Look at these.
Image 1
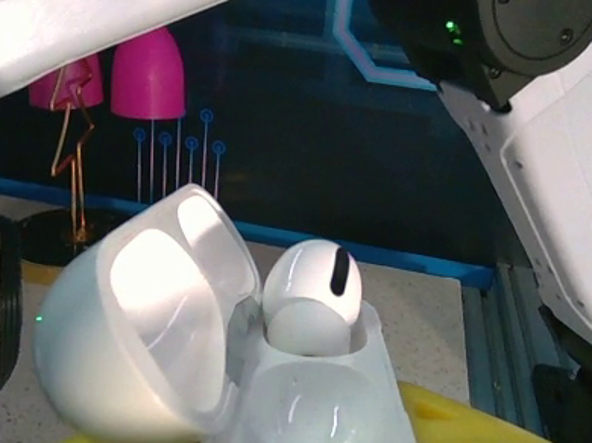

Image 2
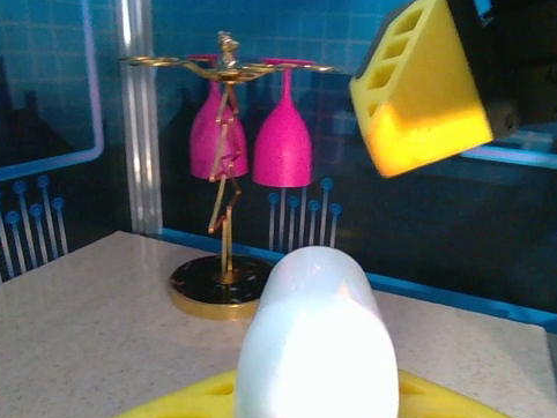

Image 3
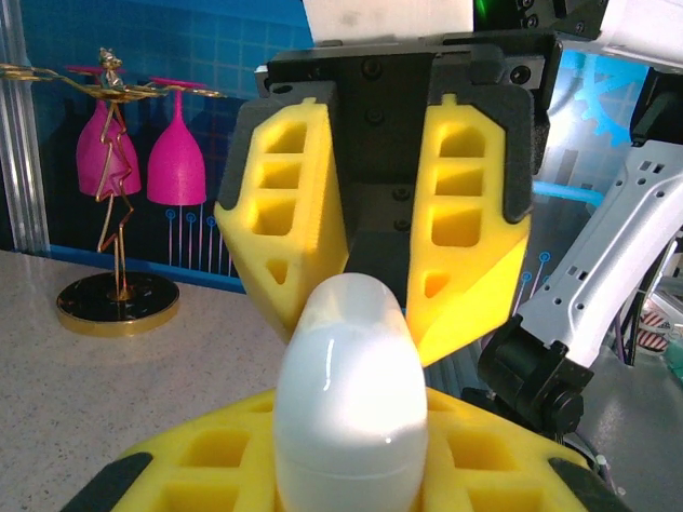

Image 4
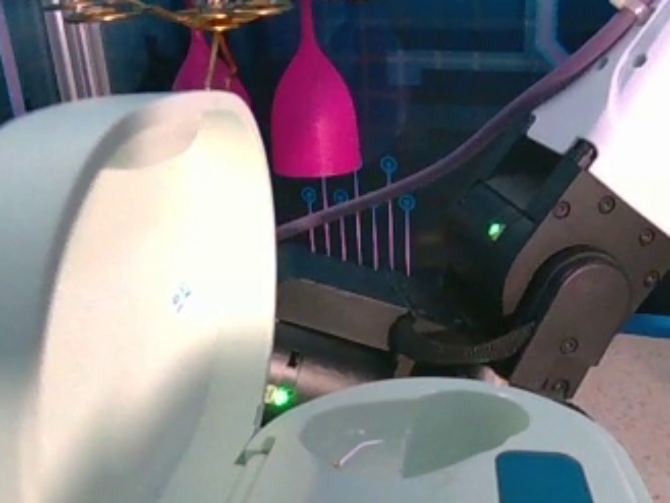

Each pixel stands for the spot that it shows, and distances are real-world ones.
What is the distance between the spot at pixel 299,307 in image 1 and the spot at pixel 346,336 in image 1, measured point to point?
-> 0.007 m
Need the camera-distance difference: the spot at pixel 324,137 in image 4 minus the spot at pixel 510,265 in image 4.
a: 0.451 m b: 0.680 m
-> a: 0.451 m
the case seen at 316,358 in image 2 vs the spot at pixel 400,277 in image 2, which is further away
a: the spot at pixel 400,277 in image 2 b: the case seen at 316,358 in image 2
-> a: the spot at pixel 400,277 in image 2
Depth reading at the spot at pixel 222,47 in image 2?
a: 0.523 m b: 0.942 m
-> a: 0.523 m
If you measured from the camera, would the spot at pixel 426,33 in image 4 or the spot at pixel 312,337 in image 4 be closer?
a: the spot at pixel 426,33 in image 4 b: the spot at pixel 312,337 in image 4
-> b: the spot at pixel 312,337 in image 4
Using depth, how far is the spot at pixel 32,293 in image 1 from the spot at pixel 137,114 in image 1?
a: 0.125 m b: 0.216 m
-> b: 0.216 m
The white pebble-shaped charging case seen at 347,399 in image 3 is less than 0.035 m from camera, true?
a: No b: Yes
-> a: No
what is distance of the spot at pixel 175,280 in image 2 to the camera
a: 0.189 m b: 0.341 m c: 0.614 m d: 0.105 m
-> c: 0.614 m
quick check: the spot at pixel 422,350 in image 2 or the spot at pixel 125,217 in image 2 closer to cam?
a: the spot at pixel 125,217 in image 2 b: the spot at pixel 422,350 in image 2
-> b: the spot at pixel 422,350 in image 2
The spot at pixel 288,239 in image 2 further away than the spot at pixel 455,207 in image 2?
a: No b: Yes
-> b: Yes
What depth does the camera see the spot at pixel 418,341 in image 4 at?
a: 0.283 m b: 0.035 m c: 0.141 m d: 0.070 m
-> a: 0.283 m
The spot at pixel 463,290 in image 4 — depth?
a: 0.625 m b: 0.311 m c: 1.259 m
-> b: 0.311 m
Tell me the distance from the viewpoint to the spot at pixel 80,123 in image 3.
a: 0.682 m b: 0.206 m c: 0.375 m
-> a: 0.682 m
